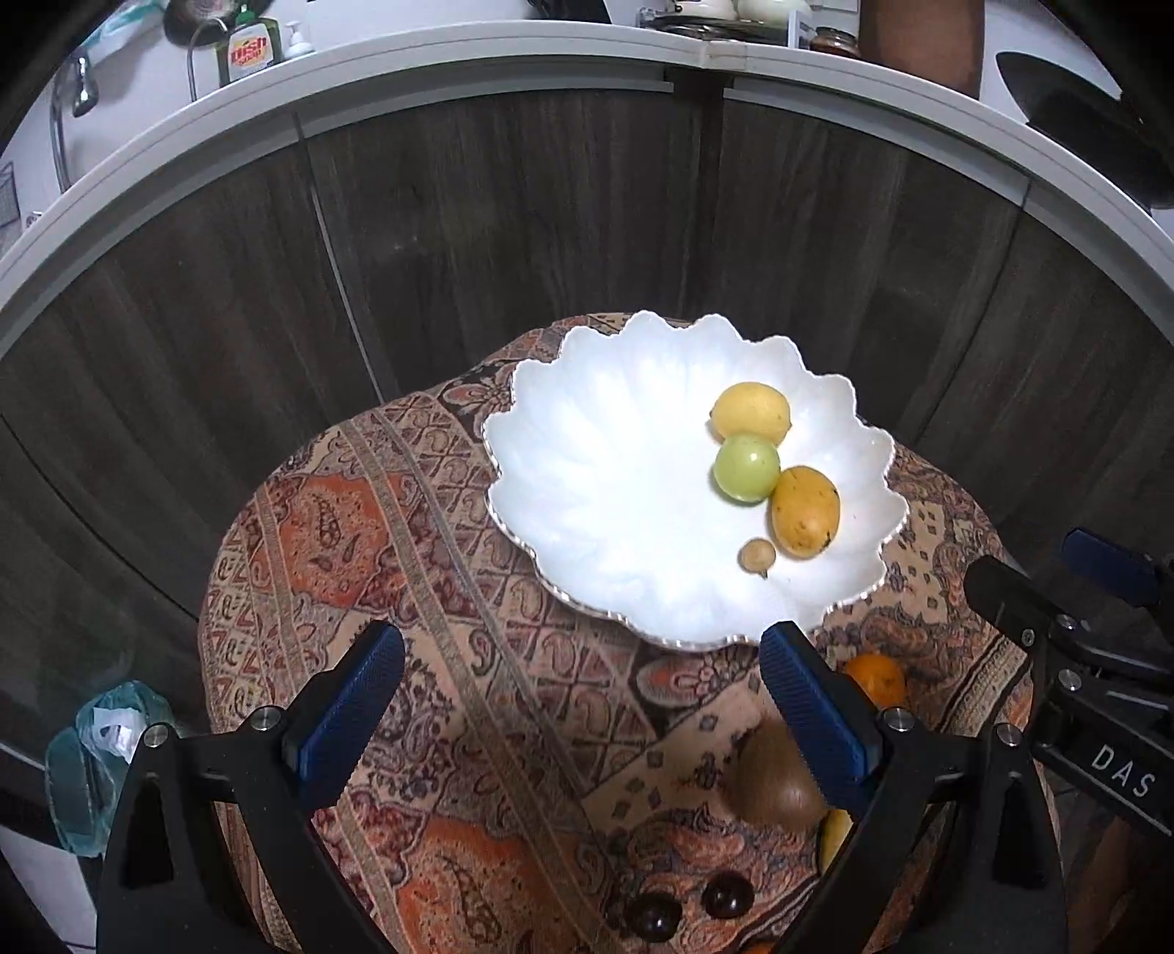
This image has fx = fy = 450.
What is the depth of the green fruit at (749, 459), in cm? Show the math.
Actual size ≈ 4.7 cm
Endpoints: (734, 499), (759, 436)
Size in the image = √((759 − 734)² + (499 − 436)²) = 68 px
Depth = focal length × actual size / size in the image = 450 × 4.7 / 68 = 31.1 cm
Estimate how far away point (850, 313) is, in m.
0.393
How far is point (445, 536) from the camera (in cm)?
30.8
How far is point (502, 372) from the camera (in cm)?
41.9
